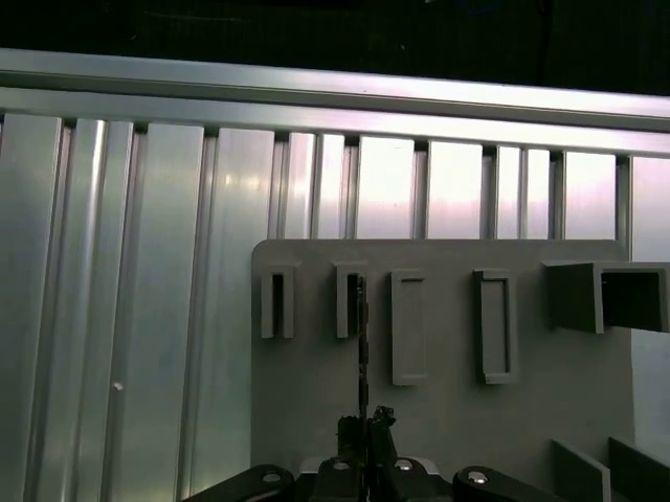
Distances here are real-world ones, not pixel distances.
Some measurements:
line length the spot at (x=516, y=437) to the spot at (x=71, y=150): 11.4 in
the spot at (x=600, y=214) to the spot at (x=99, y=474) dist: 12.3 in
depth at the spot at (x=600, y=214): 9.3 in
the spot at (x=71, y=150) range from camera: 9.0 in
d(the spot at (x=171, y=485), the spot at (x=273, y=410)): 2.7 in
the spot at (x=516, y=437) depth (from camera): 8.7 in
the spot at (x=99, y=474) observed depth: 8.6 in
